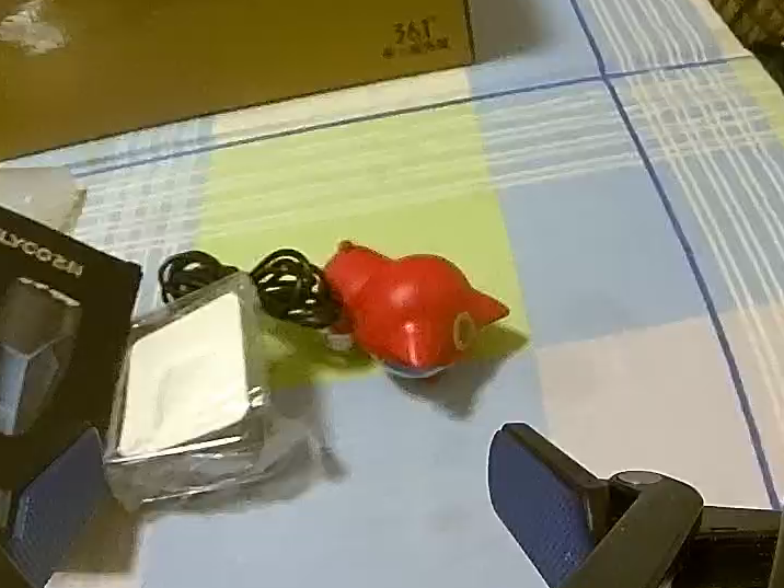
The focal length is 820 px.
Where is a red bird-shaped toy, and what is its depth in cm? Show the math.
Position in the image: (415, 311)
Edge pixels: (369, 353), (440, 257)
Size in the image = √((440 - 369)² + (353 - 257)²) = 119 px
True size ≈ 4.3 cm
Depth = focal length × true size / size in the image = 820 × 4.3 / 119 = 29.6 cm
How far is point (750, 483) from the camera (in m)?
0.240
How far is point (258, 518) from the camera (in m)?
0.284
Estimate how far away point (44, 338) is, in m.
0.300
